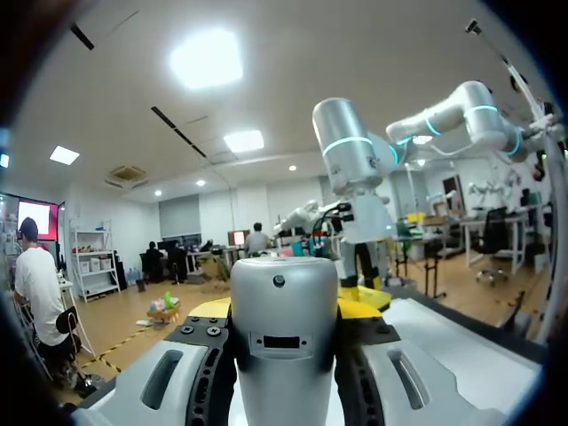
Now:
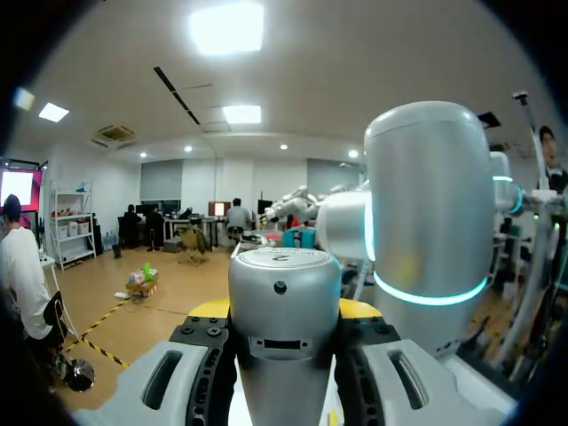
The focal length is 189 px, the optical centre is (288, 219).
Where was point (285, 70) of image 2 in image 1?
[271, 90]
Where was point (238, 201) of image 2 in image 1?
[258, 225]
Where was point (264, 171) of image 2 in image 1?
[278, 195]
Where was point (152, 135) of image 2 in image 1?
[163, 173]
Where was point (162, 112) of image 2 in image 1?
[168, 149]
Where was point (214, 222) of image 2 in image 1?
[235, 251]
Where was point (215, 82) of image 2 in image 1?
[209, 113]
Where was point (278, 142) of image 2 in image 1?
[286, 164]
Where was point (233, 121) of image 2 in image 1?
[238, 149]
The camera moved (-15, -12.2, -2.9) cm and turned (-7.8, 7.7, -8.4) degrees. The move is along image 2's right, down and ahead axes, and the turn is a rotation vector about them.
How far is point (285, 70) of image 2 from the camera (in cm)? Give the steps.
In image 1: (271, 90)
Lens distortion: too large to triangulate
Estimated depth ≈ 163.1 cm
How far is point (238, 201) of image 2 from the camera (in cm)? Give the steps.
In image 1: (258, 225)
Lens distortion: small
With the camera's turn undone = (258, 225) rotated by (7.8, -7.7, 8.4) degrees = (232, 192)
Disparity in y = 192 − 201 = -9 px, too small to triangulate
Estimated depth ≈ 417.6 cm
